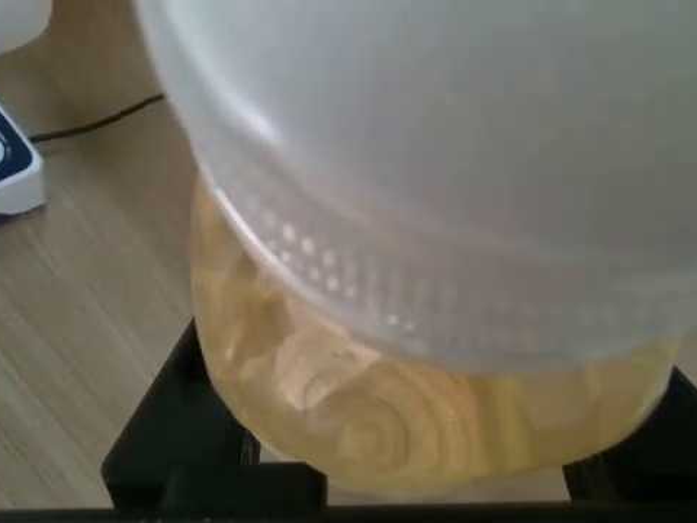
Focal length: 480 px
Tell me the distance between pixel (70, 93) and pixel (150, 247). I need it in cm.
15.0
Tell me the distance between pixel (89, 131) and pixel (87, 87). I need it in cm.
4.3
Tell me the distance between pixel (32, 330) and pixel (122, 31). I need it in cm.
29.3
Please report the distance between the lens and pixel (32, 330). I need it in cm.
34.5
